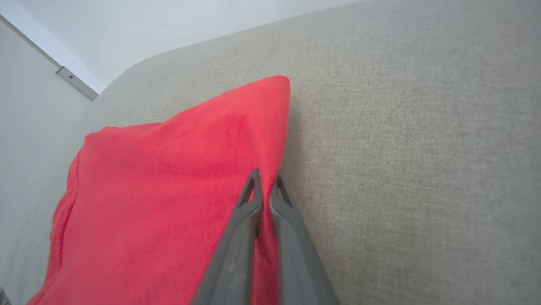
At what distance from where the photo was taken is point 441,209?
93 millimetres

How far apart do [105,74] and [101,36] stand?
0.672 feet

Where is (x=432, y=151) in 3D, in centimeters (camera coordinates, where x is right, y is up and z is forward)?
(8.3, 0.0, 10.6)

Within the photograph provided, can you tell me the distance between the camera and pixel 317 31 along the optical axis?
0.218 m

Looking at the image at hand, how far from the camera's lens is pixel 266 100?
134 mm

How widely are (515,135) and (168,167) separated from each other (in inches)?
7.81

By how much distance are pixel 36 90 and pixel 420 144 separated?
1.146 metres

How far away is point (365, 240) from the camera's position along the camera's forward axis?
0.321ft

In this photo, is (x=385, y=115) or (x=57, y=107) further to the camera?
(x=57, y=107)

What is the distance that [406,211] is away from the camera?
9.7cm

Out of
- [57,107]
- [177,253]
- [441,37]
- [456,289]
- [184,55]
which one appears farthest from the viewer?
[57,107]

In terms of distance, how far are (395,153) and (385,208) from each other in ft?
0.103

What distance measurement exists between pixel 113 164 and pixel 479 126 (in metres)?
0.247

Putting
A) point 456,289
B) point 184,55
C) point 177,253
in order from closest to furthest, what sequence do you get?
point 456,289
point 177,253
point 184,55

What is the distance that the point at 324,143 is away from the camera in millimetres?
132

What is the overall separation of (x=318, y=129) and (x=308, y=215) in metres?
0.056

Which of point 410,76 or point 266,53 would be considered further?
point 266,53

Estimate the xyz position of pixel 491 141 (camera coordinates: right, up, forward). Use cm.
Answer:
(10.8, 0.5, 9.9)

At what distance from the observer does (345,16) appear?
219mm

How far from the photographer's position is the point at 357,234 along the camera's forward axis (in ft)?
0.328

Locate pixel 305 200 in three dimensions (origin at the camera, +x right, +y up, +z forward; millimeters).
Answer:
(19, -26, 118)

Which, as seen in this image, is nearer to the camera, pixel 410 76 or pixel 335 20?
pixel 410 76

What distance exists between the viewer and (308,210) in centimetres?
11.4
